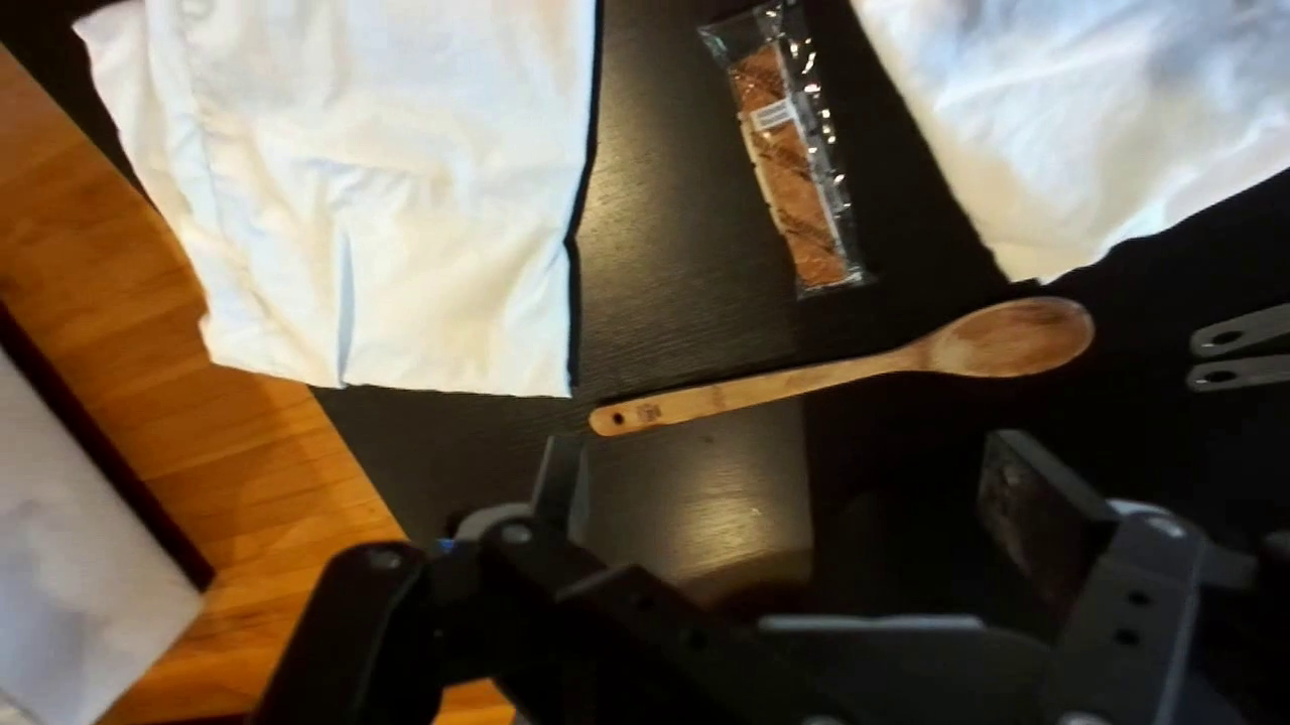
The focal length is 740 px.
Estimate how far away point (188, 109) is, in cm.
41.1
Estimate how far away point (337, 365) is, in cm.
48.2
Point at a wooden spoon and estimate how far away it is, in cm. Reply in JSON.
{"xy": [1019, 338], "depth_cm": 41.8}
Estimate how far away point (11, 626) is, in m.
1.351
